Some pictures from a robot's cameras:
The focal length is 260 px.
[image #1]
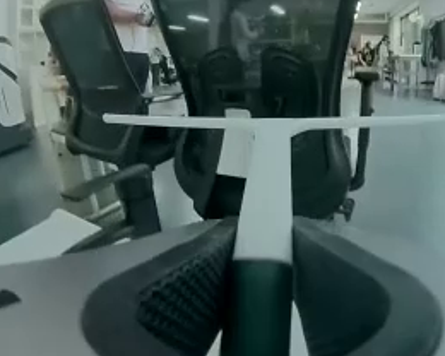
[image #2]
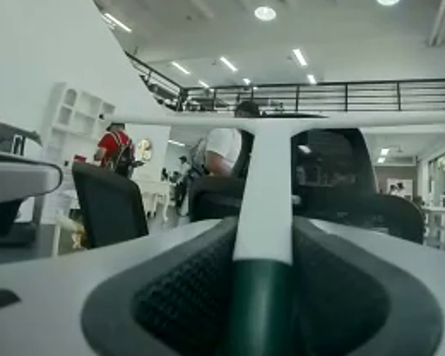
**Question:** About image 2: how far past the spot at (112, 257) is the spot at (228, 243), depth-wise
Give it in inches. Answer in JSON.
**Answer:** {"answer_in": 1}

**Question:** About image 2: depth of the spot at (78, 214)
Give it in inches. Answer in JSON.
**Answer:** {"answer_in": 148}

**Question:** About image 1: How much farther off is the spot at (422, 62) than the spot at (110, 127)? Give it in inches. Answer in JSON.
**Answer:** {"answer_in": 108}

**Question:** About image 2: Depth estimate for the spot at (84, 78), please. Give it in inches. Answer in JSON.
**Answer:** {"answer_in": 143}

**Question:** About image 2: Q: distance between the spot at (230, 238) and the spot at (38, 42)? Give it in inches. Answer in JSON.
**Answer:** {"answer_in": 164}

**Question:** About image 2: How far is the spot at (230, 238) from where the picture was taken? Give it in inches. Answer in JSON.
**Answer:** {"answer_in": 4}

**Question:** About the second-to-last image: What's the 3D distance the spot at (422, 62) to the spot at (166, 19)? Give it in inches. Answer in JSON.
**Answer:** {"answer_in": 207}

